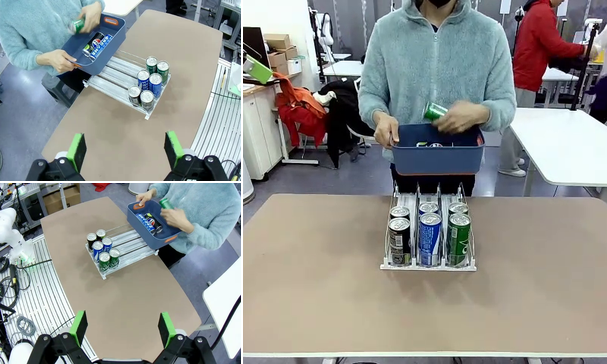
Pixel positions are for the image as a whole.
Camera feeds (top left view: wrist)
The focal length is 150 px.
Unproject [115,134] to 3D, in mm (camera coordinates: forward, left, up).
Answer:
(646, 23, -192)

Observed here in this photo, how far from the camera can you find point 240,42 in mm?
1530

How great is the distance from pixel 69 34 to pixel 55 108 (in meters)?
1.361

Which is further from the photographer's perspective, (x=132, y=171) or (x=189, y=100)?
(x=189, y=100)

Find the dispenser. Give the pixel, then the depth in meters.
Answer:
[112,72], 0.794 meters

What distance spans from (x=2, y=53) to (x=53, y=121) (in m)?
2.654

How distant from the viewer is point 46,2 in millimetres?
529

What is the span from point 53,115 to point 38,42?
4.413ft

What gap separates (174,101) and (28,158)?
72.72 inches

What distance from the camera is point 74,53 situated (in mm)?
700

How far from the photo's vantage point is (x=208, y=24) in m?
2.061

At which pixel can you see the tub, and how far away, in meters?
(96, 44), 0.624 meters

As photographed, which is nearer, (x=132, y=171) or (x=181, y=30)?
(x=132, y=171)

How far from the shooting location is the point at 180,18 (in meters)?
0.915

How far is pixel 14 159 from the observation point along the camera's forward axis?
1531 millimetres

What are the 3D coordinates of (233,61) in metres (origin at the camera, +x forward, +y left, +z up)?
(1.555, -1.489, 0.381)

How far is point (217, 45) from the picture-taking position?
0.764 metres

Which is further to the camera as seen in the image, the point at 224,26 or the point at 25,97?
the point at 25,97

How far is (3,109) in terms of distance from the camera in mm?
1962
